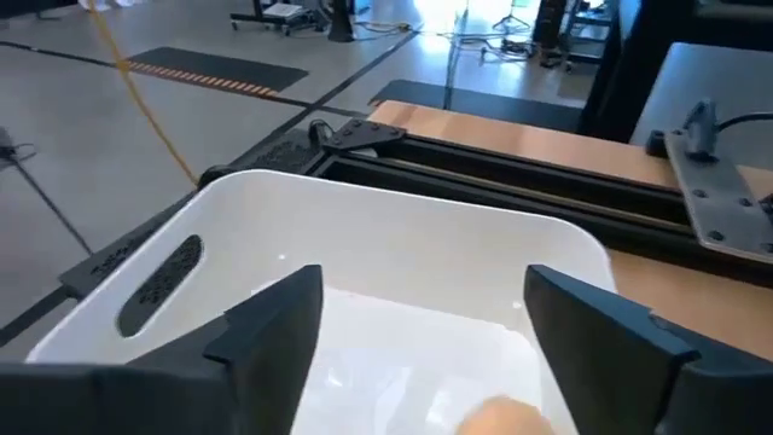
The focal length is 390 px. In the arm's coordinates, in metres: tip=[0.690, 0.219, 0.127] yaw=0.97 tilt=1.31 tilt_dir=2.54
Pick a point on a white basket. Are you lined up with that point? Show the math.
White basket: at (428, 346)
Where the gripper would land, going straight down: below the picture
Error right in the picture: about 0.011 m
Error up in the picture: about 0.058 m
Picture right, in the arm's axes = (cos(yaw), sin(yaw)) = (cos(0.97), sin(0.97)) = (0.565, 0.825)
Picture up, in the arm's axes = (-sin(yaw), cos(yaw)) = (-0.825, 0.565)
Move = error right * picture right + error up * picture up = 0.011 * (0.565, 0.825) + 0.058 * (-0.825, 0.565) = (-0.042, 0.042) m
New position = tip + move = (0.690, 0.219) + (-0.042, 0.042) = (0.648, 0.261) m
Length of the move = sqrt((-0.042)^2 + 0.042^2) = 0.059 m
Lined up (within 0.02 m)? 0.059 >= 0.02, so no
